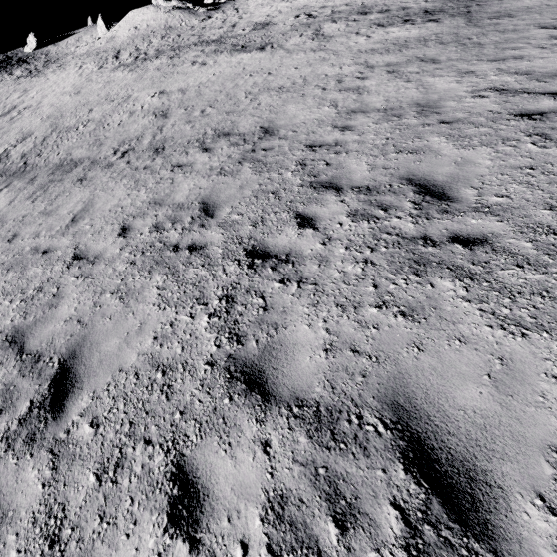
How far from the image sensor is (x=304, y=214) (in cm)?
550

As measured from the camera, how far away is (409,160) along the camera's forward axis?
237 inches

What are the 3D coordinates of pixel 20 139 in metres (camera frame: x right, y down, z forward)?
(-15.76, -8.46, 19.14)

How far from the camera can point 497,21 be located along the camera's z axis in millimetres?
11632

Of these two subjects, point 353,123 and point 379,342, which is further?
point 353,123

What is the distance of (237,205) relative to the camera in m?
6.39

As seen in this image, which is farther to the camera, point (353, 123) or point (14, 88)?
point (14, 88)

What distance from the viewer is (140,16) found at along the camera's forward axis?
4116 centimetres

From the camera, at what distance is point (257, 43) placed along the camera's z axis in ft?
63.8

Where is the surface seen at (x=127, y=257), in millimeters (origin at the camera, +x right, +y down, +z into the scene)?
(-2870, -398, 5956)

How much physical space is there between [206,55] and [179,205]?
62.3 feet

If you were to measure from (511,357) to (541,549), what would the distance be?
1358 millimetres

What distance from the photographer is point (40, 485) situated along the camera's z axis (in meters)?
2.90

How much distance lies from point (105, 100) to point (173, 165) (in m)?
15.1

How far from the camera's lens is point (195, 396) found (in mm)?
3246

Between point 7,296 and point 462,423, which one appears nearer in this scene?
point 462,423

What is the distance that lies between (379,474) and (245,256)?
3450 mm

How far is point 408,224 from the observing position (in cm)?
459

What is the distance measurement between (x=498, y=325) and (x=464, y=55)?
1060cm

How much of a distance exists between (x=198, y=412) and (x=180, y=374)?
0.57 metres

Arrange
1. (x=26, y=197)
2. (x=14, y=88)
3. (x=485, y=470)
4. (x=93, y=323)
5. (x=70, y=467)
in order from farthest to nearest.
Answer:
(x=14, y=88)
(x=26, y=197)
(x=93, y=323)
(x=70, y=467)
(x=485, y=470)

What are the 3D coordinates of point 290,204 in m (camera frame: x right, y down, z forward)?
(0.22, -1.35, 5.88)

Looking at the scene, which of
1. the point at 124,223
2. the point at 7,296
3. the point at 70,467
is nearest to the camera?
the point at 70,467
